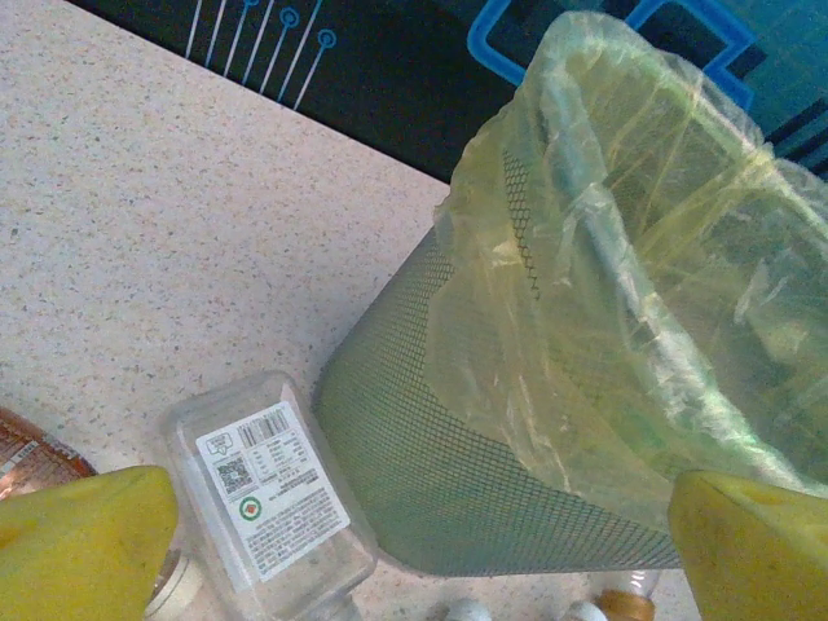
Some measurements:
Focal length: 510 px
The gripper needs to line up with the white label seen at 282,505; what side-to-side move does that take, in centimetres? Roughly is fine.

left: 8 centimeters

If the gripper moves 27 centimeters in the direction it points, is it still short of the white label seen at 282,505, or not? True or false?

false

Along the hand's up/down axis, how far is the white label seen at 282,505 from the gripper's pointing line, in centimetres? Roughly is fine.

down: 16 centimeters

